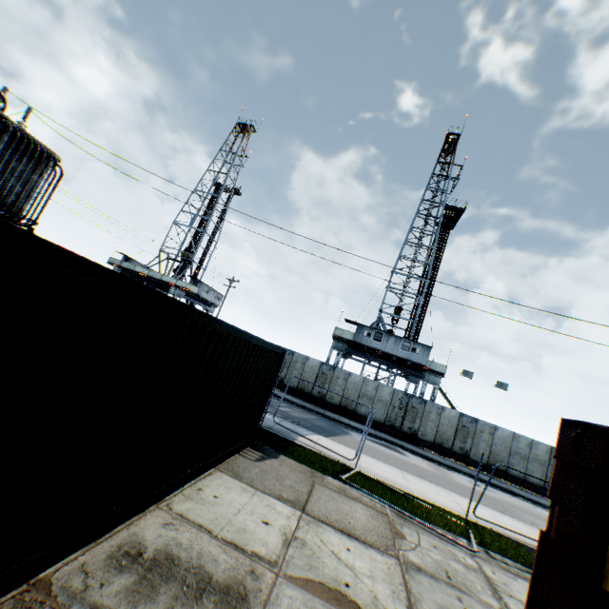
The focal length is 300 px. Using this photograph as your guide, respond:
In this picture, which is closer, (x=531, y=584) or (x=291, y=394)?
(x=531, y=584)

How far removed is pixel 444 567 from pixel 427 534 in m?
1.36

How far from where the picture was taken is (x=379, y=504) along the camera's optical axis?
8188mm

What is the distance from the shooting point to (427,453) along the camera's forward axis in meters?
20.9

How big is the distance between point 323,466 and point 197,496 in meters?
5.23

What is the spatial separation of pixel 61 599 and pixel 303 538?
11.8 feet

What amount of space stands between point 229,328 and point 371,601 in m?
4.59

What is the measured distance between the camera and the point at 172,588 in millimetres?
3402

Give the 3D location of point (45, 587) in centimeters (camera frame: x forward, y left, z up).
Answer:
(291, 248, -270)

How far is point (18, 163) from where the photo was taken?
9.63 meters

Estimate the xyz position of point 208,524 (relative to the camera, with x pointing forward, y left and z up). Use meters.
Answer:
(4.73, 1.49, -3.42)

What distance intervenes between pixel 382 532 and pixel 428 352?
22831mm

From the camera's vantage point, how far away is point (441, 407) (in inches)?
904

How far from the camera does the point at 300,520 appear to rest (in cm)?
589

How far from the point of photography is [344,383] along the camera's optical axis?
24.5 metres

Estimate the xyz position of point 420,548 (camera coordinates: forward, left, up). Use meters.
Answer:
(6.56, -2.49, -5.26)

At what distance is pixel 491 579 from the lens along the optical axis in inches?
251

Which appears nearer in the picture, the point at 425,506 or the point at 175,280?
the point at 425,506

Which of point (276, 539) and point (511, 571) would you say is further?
point (511, 571)

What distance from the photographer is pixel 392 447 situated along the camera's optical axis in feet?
63.0

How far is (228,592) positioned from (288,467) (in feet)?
16.2

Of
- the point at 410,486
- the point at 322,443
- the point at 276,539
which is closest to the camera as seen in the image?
the point at 276,539

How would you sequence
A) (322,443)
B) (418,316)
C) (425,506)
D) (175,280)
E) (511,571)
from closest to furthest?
(511,571) → (425,506) → (322,443) → (418,316) → (175,280)
